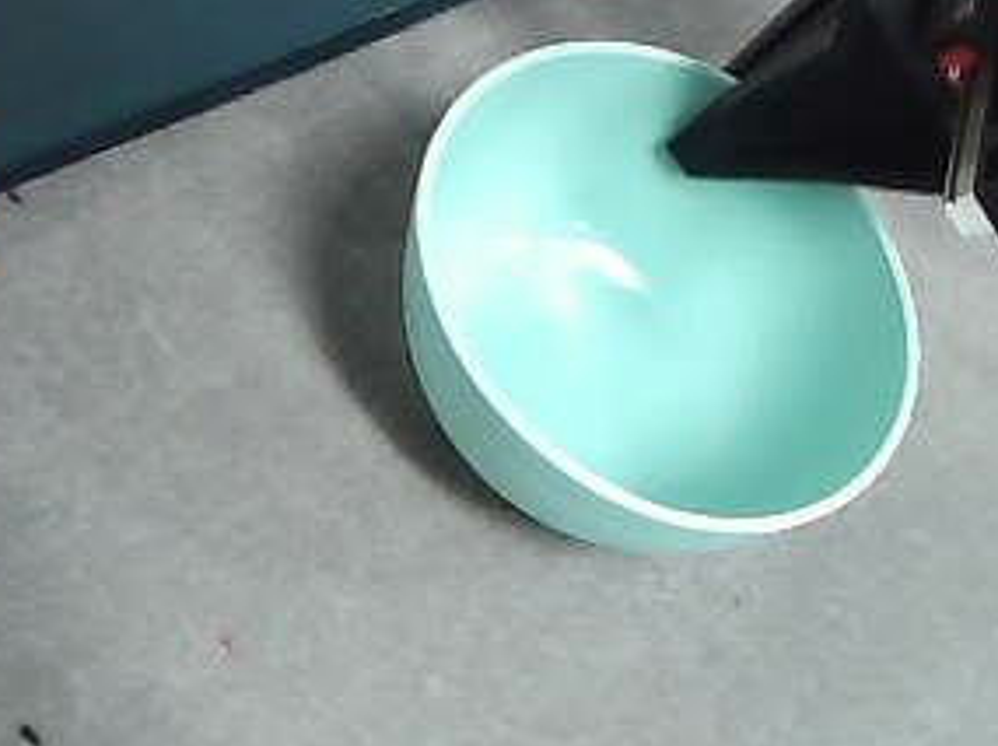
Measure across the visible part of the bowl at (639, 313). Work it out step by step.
True size ~ 11.7 cm
Opposite edges: (661, 50), (661, 551)
Size in pixels = 551 - 50 = 501 px
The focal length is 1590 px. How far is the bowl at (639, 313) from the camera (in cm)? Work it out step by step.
Depth = focal length * true size / size in pixels = 1590 * 11.7 / 501 = 37.1 cm
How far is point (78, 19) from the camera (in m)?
0.370
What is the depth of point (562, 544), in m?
0.371
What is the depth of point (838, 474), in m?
0.358
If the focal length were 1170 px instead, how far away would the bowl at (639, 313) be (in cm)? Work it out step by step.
Depth = focal length * true size / size in pixels = 1170 * 11.7 / 501 = 27.3 cm
